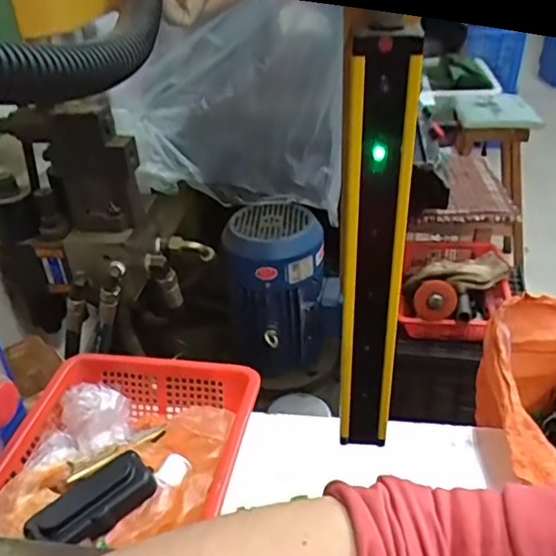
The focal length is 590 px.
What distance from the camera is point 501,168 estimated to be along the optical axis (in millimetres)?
2210

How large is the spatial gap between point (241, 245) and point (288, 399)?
0.340 m

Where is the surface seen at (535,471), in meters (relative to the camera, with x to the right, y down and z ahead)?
(0.244, 0.182, 0.558)

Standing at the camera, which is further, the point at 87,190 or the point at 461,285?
the point at 461,285

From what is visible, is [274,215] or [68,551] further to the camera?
[274,215]

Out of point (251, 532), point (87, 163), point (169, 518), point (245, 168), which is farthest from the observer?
point (245, 168)

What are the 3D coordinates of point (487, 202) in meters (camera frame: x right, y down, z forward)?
(0.462, -0.166, 1.305)

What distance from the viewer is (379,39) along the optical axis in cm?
25.0

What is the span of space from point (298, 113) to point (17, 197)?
0.458m

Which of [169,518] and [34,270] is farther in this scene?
[34,270]

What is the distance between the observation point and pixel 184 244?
3.436 ft

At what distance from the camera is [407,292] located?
4.094 feet

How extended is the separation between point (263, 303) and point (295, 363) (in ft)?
0.483

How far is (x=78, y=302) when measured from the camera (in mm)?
941

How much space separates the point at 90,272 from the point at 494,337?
61.9 cm

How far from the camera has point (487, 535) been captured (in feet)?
0.652

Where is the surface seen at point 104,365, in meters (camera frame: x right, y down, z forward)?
(-0.195, 0.099, 0.666)

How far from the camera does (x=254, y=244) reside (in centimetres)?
104.8

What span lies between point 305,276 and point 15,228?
0.493 metres

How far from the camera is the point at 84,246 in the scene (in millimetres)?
917

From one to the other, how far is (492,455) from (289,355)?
55.6cm

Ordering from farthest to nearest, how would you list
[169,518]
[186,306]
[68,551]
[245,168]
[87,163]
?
[186,306] → [245,168] → [87,163] → [169,518] → [68,551]

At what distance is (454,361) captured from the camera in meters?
1.127
